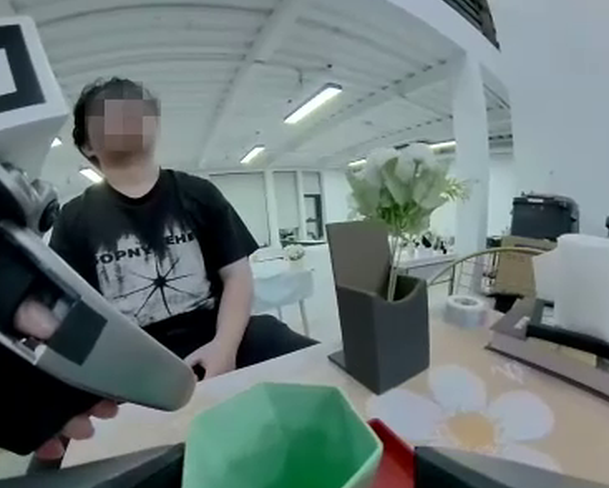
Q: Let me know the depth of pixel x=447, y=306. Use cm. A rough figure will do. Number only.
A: 36
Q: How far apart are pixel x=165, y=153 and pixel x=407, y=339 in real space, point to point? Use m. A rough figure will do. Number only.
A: 5.02
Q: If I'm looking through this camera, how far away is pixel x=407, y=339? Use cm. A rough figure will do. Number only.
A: 22
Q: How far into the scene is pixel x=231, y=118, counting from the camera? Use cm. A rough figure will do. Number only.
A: 351
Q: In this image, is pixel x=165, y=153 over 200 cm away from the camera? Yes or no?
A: yes
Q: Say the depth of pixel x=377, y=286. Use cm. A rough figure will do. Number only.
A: 26
